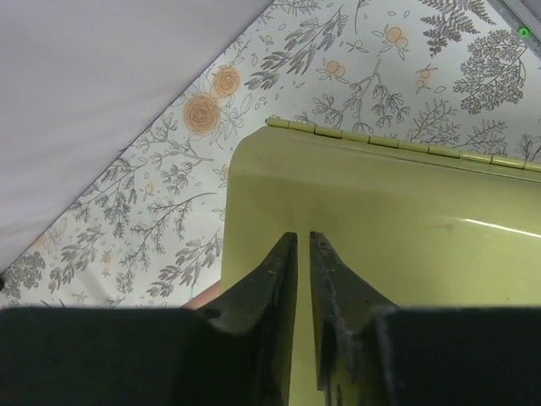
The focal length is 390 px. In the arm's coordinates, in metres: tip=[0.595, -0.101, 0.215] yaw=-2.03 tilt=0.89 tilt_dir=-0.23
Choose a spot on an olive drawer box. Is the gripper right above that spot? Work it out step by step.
Olive drawer box: pixel (461, 233)
Where the gripper would land: (307, 238)
Gap right in the picture ≈ 0.057 m
Gap up in the picture ≈ 0.004 m
Picture right, in the arm's axes = (cos(yaw), sin(yaw)) = (cos(-2.03), sin(-2.03)) = (-0.443, -0.896)
Picture up, in the arm's axes = (-sin(yaw), cos(yaw)) = (0.896, -0.443)
Move = gap right × picture right + gap up × picture up = 0.057 × (-0.443, -0.896) + 0.004 × (0.896, -0.443) = (-0.022, -0.053) m
Target = tip + move = (0.595, -0.101) + (-0.022, -0.053) = (0.573, -0.154) m
Length of the move = √((-0.022)² + (-0.053)²) = 0.057 m
Lined up (within 0.02 m)? 0.057 ≥ 0.02, so no
